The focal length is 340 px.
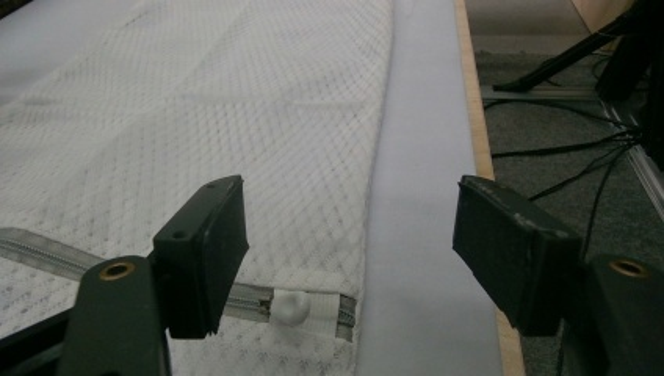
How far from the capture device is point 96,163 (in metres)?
0.20

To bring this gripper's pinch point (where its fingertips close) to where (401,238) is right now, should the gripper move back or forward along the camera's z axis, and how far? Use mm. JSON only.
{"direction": "forward", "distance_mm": 34}

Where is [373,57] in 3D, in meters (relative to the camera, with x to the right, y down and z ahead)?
(0.031, -0.094, 0.246)

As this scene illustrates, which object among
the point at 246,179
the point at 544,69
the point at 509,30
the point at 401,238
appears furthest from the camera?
the point at 509,30

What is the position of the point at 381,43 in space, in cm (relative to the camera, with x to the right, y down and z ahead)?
(3.8, -11.0, 25.8)

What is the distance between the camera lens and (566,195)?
3.290 feet

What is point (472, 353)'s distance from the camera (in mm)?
114

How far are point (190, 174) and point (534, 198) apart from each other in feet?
3.52

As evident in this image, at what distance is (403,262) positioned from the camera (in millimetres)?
139

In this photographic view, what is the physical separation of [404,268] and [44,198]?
200 mm

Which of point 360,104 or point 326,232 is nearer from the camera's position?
point 326,232

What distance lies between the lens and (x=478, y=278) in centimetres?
9.1

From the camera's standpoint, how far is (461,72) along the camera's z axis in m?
0.22

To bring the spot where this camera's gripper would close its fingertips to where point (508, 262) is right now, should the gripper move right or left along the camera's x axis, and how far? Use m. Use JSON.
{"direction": "right", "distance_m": 0.032}

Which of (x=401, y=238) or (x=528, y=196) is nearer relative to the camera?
(x=401, y=238)

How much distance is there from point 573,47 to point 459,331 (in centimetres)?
143.1

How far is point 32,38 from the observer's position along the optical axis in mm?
354

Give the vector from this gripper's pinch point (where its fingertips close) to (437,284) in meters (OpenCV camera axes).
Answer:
(0.032, 0.031, 0.018)

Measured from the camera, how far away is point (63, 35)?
13.79 inches

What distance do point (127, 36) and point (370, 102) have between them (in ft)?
0.88

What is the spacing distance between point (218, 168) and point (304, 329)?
0.11m

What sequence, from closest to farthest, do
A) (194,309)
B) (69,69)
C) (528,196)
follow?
(194,309)
(69,69)
(528,196)

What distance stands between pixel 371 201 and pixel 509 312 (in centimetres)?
9.0

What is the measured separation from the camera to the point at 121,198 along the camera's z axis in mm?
184

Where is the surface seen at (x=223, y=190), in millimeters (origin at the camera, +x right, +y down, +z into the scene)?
(-29, 1, 90)

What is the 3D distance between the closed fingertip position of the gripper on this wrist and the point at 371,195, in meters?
0.05
